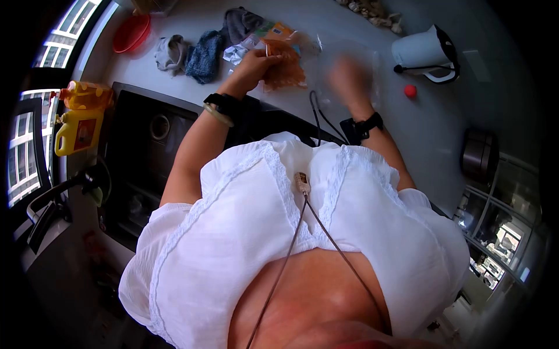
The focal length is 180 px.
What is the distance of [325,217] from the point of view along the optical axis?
0.168 metres

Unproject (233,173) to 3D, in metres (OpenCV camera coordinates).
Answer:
(-0.049, -0.007, 0.183)

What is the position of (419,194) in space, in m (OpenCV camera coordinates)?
(0.243, 0.025, 0.242)

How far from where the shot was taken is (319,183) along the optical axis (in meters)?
0.203

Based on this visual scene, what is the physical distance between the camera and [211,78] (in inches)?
16.21

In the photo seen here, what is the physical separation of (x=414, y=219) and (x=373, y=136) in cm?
21.5

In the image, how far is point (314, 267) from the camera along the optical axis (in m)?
0.147

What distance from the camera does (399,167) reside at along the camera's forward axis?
308mm

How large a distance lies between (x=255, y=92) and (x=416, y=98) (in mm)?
602

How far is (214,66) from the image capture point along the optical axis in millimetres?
389

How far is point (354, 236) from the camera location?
14.6 cm

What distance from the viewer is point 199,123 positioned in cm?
28.5

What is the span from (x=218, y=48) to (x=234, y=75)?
0.767ft

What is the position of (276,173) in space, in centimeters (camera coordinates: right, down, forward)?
(-0.4, -0.7, 18.0)

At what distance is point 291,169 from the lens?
0.194 metres
